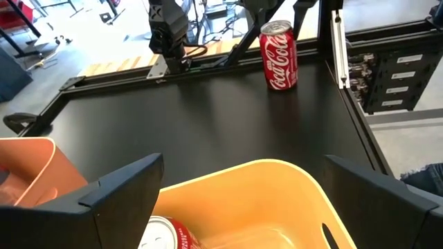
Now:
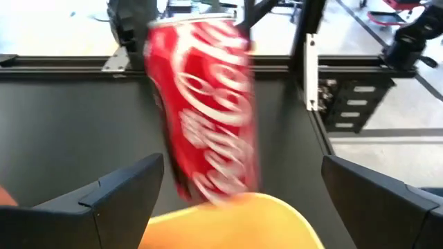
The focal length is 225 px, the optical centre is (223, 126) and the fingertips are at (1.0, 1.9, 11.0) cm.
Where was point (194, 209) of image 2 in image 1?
[219, 172]
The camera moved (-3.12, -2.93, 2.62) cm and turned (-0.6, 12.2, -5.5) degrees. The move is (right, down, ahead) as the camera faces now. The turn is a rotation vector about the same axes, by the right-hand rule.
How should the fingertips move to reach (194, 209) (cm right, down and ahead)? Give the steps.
Same point in image 1: (219, 172)
Lens distortion: small
With the camera's turn undone = (219, 172) rotated by (0.6, -12.2, 5.5) degrees = (166, 168)
Parallax in y = 168 - 209 = -41 px
Pixels from centre = 168 - 126 = 42 px
Depth = (focal length * move down - pixels from centre * move ahead) / parallax = (225 * (-2.93) - 42 * 2.62) / (-41) = (-659.25 - 110.04) / (-41) = -769.29 / (-41) = 18.8 cm
Right of the camera = (x - centre x) * depth / focal length = (194 - 223) * 18.8 / 225 = -2.4 cm
Down from the camera = (y - centre y) * depth / focal length = (209 - 126) * 18.8 / 225 = 6.9 cm
Offset = (right, down, depth) - fingertips = (-2.4, 6.9, 18.8) - (1.0, 1.9, 11.0) = (-3.4, 5.0, 7.8) cm
If I closed now, would that point be between the fingertips? no
